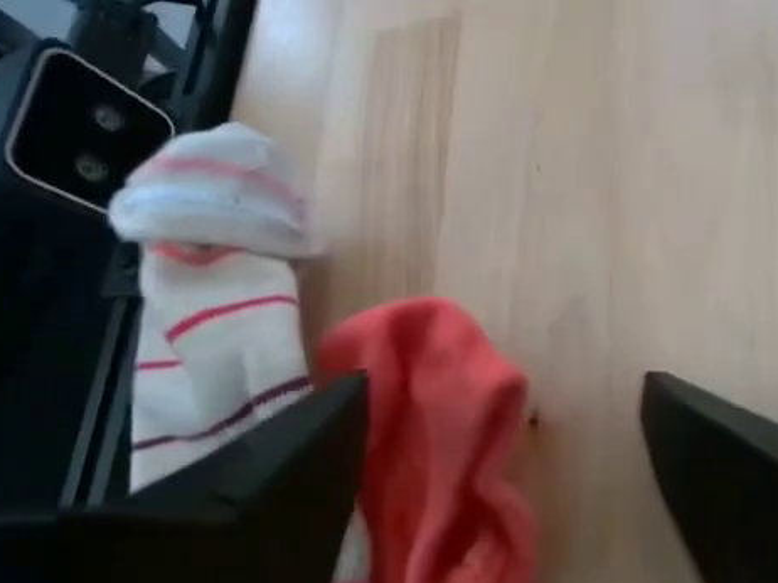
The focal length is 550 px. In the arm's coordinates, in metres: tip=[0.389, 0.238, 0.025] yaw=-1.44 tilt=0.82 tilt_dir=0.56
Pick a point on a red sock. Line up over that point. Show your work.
Red sock: pixel (436, 445)
Where the gripper would land: (511, 395)
Error right in the picture ≈ -0.011 m
Error up in the picture ≈ -0.011 m
Picture right, in the arm's axes = (cos(yaw), sin(yaw)) = (cos(-1.44), sin(-1.44)) = (0.130, -0.991)
Picture up, in the arm's axes = (-sin(yaw), cos(yaw)) = (0.991, 0.130)
Move = error right × picture right + error up × picture up = -0.011 × (0.130, -0.991) + (-0.011) × (0.991, 0.130) = (-0.012, 0.009) m
New position = tip + move = (0.389, 0.238) + (-0.012, 0.009) = (0.377, 0.247) m
Distance to move = √((-0.012)² + 0.009²) = 0.015 m
Already lined up (within 0.02 m)? 0.015 < 0.02, so yes
